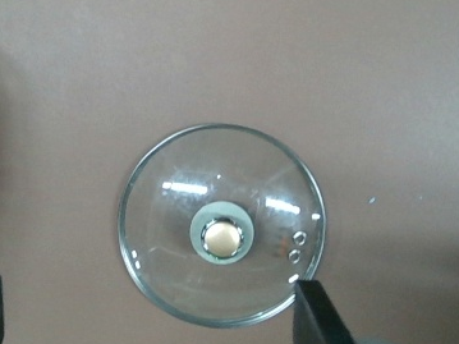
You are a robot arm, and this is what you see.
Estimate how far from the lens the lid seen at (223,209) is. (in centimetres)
54.4
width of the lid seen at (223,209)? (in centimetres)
24.0
